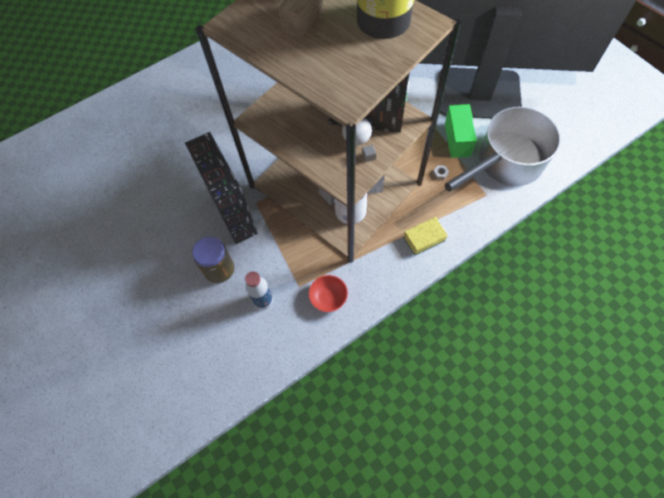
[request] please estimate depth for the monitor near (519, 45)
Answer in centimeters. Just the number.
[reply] 119.1
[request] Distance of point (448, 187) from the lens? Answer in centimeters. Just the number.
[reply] 110.1
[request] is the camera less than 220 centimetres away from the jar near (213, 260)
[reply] Yes.
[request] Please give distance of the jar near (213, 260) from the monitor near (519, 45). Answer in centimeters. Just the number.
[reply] 87.9
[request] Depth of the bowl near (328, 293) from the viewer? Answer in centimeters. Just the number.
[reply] 112.4
